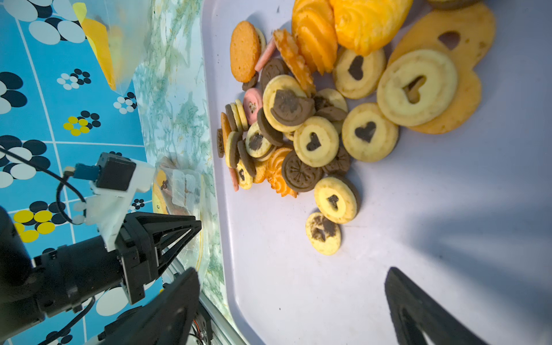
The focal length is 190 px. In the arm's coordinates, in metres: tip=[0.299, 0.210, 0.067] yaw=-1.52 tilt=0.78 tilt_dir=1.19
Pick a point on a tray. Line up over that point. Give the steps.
Tray: pixel (453, 219)
Spot straight below the gripper: (340, 236)
Gap right in the picture ≈ 0.057 m
Gap up in the picture ≈ 0.027 m
Picture right, in the arm's axes = (cos(yaw), sin(yaw)) = (cos(-1.52), sin(-1.52)) = (0.051, -0.999)
Picture up, in the arm's axes = (-sin(yaw), cos(yaw)) = (0.999, 0.051)
Move = gap right × picture right + gap up × picture up = 0.057 × (0.051, -0.999) + 0.027 × (0.999, 0.051) = (0.030, -0.056) m
New position = tip + move = (0.299, 0.210) + (0.030, -0.056) = (0.329, 0.154) m
Length of the move = √(0.030² + (-0.056)²) = 0.064 m
Already lined up (within 0.02 m)? 0.064 ≥ 0.02, so no
